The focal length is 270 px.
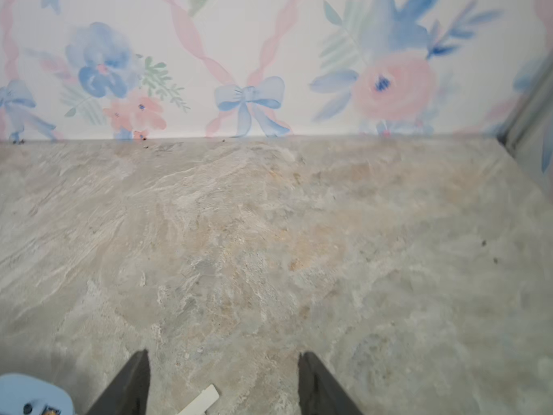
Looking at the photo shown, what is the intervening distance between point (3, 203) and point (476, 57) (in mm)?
913

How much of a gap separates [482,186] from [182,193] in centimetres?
51.2

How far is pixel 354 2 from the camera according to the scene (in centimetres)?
48.4

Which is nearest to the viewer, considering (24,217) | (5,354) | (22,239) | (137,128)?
(5,354)

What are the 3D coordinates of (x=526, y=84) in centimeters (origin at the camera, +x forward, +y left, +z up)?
(58.7, -44.1, 20.6)

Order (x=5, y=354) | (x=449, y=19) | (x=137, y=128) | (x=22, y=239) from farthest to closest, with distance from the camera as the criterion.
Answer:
(x=137, y=128) > (x=449, y=19) > (x=22, y=239) > (x=5, y=354)

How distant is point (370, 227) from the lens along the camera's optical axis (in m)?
0.451

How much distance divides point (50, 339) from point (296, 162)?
0.474 metres

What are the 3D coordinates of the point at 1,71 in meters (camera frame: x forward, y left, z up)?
(0.501, 0.597, 0.279)

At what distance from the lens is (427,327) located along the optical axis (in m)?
0.354

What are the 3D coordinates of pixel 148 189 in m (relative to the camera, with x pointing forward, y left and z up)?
(0.487, 0.247, 0.033)

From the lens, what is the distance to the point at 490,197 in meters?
0.506

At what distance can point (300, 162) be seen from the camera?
55.2cm

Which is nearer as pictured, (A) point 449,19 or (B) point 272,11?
(B) point 272,11

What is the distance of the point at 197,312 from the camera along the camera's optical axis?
339 millimetres

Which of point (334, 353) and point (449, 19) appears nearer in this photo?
point (334, 353)

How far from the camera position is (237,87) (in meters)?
0.557

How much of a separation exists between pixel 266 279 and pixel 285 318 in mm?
55

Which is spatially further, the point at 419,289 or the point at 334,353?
the point at 419,289

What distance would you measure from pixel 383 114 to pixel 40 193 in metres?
0.711

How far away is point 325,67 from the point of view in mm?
546

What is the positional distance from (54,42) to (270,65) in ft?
1.409

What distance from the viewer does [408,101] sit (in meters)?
0.598
